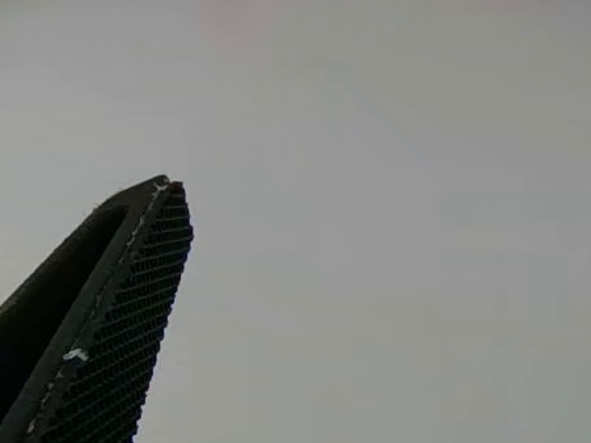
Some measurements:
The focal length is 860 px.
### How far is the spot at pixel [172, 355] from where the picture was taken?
Close to 0.301 metres.

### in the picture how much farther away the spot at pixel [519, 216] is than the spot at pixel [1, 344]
My estimate is 0.245 metres.

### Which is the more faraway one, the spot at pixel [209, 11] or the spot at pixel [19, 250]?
The more distant is the spot at pixel [209, 11].

